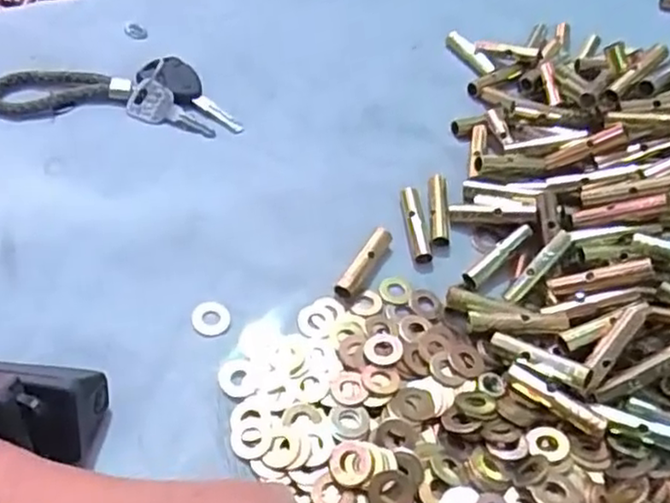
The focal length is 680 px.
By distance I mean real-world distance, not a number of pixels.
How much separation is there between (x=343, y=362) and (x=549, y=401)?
0.287 feet

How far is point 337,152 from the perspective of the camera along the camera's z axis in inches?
14.78

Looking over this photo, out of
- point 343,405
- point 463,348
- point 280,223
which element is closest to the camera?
point 343,405

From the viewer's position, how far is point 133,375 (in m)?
0.283

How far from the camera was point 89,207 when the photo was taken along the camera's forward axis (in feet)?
1.061

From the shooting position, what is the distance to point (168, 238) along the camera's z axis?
32.2 cm

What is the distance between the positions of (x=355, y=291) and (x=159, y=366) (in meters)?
0.095

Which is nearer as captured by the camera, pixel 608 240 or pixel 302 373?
pixel 302 373

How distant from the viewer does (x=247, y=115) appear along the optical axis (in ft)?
1.300

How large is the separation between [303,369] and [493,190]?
0.150 metres

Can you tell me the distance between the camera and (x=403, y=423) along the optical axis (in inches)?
10.82

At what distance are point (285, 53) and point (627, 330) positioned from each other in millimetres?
250

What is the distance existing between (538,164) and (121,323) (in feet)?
0.769

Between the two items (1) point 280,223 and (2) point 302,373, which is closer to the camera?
(2) point 302,373

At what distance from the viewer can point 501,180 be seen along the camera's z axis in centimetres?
37.2

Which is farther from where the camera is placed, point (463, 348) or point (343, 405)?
point (463, 348)

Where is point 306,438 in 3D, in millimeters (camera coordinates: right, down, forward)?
(-12, 75, 272)

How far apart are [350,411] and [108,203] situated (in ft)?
0.514

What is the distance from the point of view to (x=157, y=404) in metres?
0.278

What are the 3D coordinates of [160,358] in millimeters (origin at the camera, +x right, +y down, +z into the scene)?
(-75, 46, 289)

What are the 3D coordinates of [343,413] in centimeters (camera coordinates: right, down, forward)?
(0.3, 6.6, 27.9)

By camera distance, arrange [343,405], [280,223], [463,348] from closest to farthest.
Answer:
[343,405] < [463,348] < [280,223]

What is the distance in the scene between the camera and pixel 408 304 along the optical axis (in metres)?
0.326
